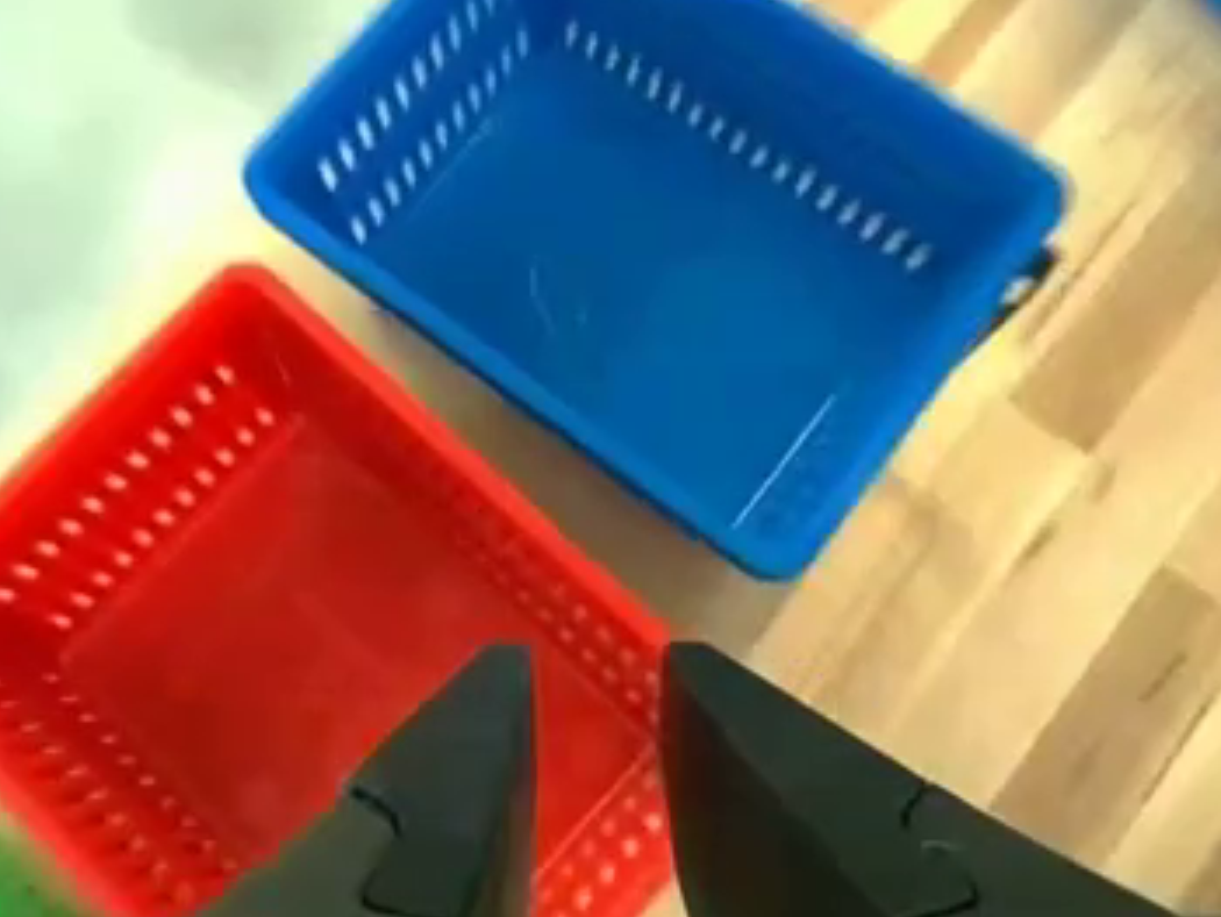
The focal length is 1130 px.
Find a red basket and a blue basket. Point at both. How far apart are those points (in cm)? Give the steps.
Red basket: at (249, 556), depth ≈ 29.7 cm
Blue basket: at (699, 228), depth ≈ 30.6 cm
Difference across the image ≈ 14.9 cm
Depth difference = 30.6 − 29.7 = 0.9 cm
Distance = √(difference across the image² + depth difference²) = √(14.9² + 0.9²) = 14.9 cm
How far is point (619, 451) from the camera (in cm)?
24.1
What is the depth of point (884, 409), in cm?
24.3
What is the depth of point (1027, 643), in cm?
43.1
